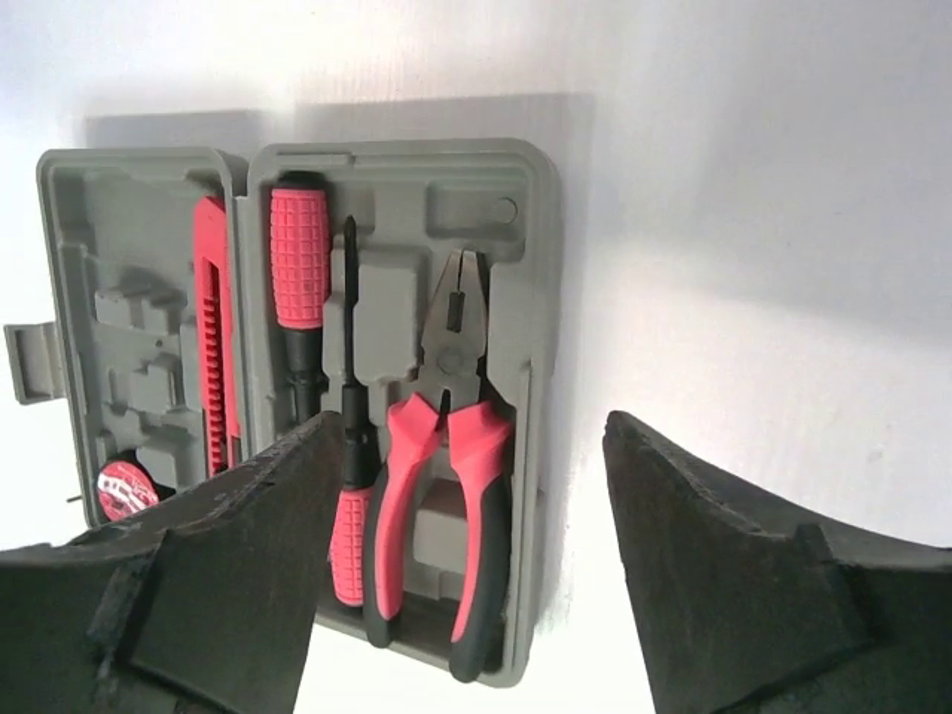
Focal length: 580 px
In the photo, does the thick red-handled screwdriver at pixel 299,204 lie right or left of the red-handled pliers at pixel 454,327?
=> left
Is the grey tool case at pixel 116,353 left or right of the fingertips from this viewpoint?
=> left
In screen terms, is the thick red-handled screwdriver at pixel 299,204 up or down from the red-handled pliers at pixel 454,327?
=> up
Where is the grey tool case at pixel 116,353 vertically in the frame compared to the thick red-handled screwdriver at pixel 299,204, up or down?
=> down
